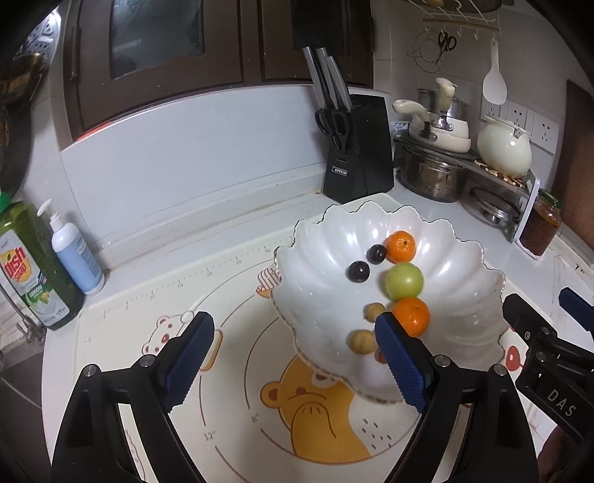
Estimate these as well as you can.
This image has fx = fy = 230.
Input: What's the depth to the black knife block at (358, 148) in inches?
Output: Approx. 15 inches.
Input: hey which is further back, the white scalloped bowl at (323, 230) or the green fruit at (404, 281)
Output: The white scalloped bowl.
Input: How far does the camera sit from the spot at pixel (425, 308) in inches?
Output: Approx. 8 inches.
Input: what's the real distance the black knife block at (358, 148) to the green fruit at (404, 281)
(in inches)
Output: Approx. 11 inches.
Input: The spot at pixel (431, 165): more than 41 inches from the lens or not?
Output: Nope.
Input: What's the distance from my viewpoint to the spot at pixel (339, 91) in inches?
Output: Approx. 12 inches.
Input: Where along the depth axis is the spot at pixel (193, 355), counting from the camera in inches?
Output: Approx. 3 inches.
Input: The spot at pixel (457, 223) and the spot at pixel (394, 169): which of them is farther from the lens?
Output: The spot at pixel (394, 169).
